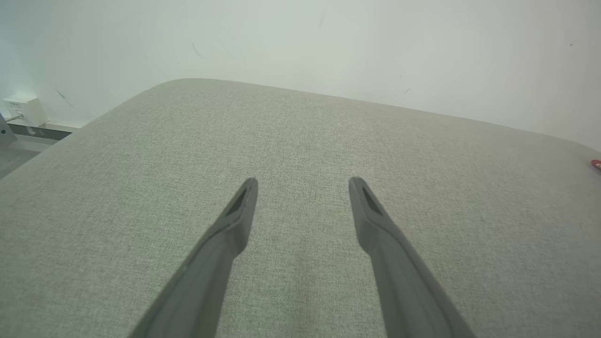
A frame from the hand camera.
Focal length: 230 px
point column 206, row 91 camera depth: 41.1 centimetres
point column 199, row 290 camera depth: 6.1 centimetres
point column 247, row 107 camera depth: 36.4 centimetres
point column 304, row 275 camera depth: 18.0 centimetres
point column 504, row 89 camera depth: 62.2 centimetres
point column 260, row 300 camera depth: 16.5 centimetres
